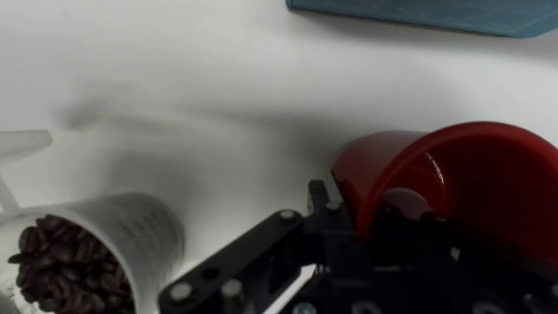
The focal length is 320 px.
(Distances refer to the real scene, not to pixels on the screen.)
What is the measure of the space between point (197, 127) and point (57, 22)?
110 mm

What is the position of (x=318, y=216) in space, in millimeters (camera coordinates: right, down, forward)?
(15, 23, 124)

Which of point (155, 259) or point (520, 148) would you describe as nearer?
point (520, 148)

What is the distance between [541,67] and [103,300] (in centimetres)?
28.9

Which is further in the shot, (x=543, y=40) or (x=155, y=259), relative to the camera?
(x=543, y=40)

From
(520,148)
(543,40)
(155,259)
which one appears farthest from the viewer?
(543,40)

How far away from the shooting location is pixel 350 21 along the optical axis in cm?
20.1

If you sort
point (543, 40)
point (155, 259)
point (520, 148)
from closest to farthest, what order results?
point (520, 148) < point (155, 259) < point (543, 40)

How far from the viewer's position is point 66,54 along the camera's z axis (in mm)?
204

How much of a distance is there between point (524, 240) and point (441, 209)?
0.179ft

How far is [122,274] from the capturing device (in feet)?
0.528

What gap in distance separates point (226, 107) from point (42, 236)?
0.391 ft

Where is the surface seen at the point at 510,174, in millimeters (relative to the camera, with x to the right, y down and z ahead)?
(112, 8, 154)

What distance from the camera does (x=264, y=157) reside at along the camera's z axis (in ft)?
0.683

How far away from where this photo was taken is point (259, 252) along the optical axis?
0.335 ft

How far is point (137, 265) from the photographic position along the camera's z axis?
137mm

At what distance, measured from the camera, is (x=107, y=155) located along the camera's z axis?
0.686 feet

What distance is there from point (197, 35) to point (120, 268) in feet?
0.467

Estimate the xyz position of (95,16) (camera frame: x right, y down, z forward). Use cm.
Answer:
(-11.6, -8.9, 20.2)

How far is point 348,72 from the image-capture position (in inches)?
8.01

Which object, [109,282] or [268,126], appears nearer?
[109,282]

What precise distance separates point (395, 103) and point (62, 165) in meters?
0.220

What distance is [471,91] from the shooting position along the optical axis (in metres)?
0.203
